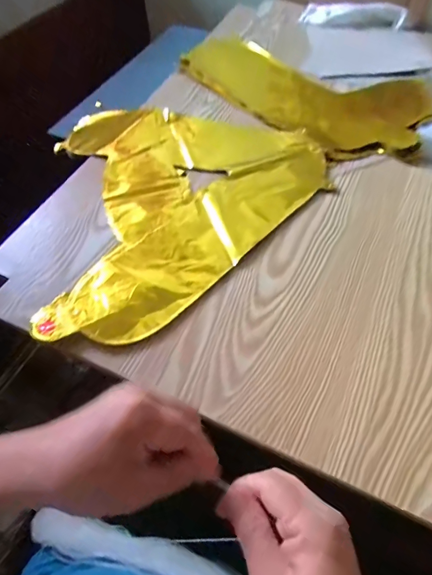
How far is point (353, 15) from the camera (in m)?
0.70
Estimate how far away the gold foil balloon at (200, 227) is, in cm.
46.6
